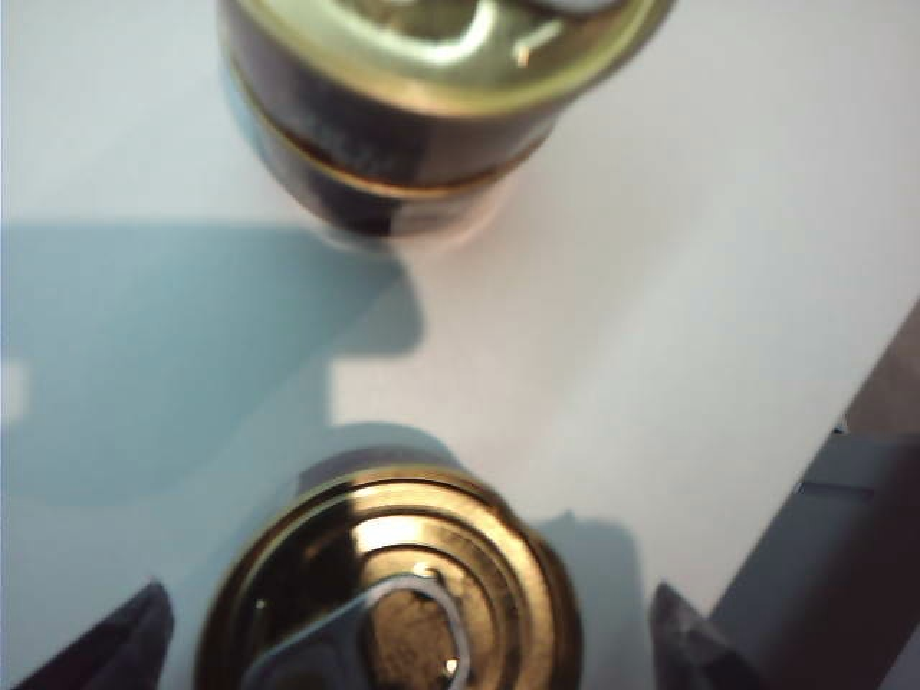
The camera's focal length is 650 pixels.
vertical aim offset for the can at pixel (400, 578), gripper frame: 0.4 centimetres up
